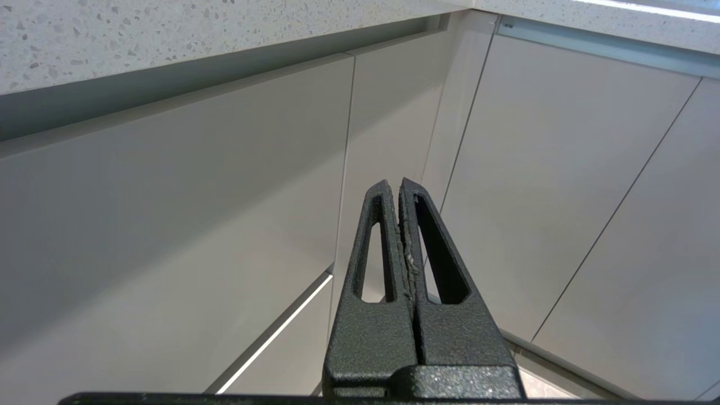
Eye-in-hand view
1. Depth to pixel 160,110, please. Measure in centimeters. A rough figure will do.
22 cm.
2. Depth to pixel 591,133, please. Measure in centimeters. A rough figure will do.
64 cm.
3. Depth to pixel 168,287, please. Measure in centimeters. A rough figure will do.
28 cm.
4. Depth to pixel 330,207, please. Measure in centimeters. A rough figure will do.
49 cm.
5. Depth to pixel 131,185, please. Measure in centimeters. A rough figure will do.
22 cm.
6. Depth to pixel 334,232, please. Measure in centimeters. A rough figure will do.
53 cm.
